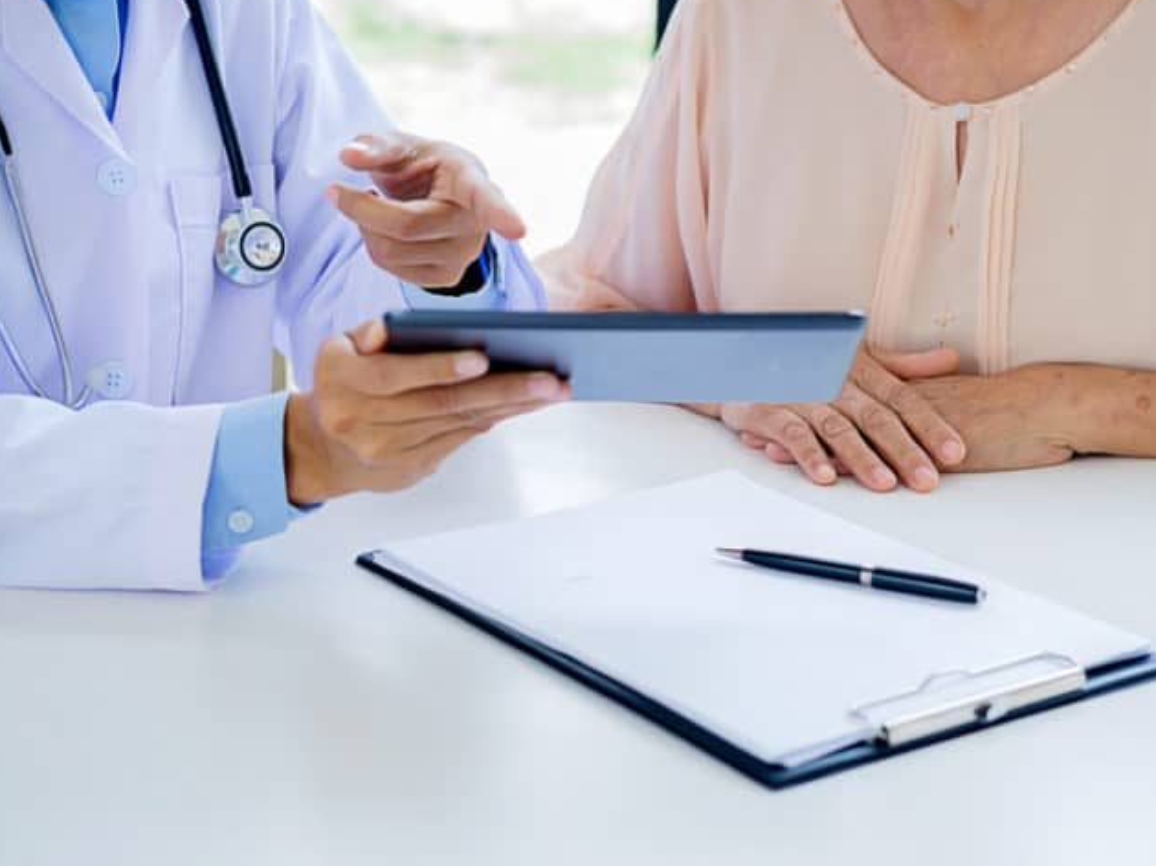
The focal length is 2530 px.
Question: how wide would u say the black pen @ <863, 575> is
Roughly is fine.
Answer: 1 cm

Question: What length does the tablet @ <655, 351> have?
(A) 12 cm (B) 20 cm
Answer: (B) 20 cm

Question: What distance is there between the clipboard clip @ <971, 698> and the black pen @ <863, 575>?
(A) 30 cm (B) 14 cm
Answer: (B) 14 cm

